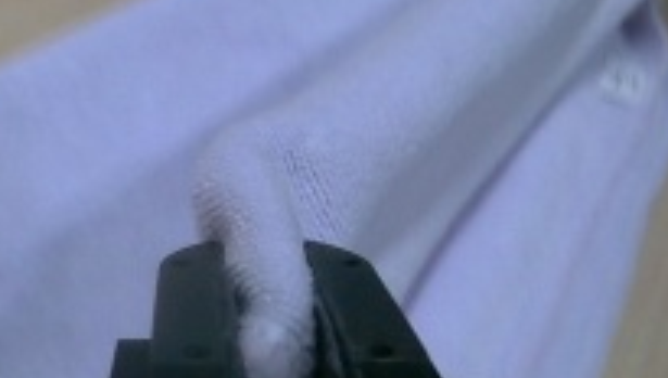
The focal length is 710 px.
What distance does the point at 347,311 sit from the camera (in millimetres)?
87

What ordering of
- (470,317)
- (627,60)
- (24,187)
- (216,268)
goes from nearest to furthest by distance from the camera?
(216,268)
(24,187)
(470,317)
(627,60)

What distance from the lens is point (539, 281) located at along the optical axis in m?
0.234

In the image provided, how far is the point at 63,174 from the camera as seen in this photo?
186mm

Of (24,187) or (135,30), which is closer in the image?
(24,187)

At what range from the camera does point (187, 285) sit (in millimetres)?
93

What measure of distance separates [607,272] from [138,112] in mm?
164

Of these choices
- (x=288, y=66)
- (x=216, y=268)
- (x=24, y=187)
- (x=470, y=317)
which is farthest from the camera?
(x=288, y=66)

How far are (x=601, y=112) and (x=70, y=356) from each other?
24.3cm

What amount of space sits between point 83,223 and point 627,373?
0.545 feet

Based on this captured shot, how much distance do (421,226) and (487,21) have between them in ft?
0.220

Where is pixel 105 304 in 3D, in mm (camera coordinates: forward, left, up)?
(169, 57, -29)

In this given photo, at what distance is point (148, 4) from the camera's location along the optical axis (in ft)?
0.808

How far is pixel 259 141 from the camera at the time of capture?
0.138 meters

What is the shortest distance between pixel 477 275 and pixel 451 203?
26 millimetres

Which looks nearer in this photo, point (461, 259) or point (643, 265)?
point (461, 259)

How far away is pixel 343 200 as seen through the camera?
0.485 ft

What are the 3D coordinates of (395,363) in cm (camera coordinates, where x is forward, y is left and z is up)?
(7.6, -0.6, -1.9)

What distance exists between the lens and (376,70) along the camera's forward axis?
0.184 meters

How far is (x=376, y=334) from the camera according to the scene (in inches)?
3.24

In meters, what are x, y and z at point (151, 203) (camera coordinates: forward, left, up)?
(0.196, 0.052, -0.004)

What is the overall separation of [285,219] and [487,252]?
13.0 centimetres

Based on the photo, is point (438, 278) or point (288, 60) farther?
point (288, 60)
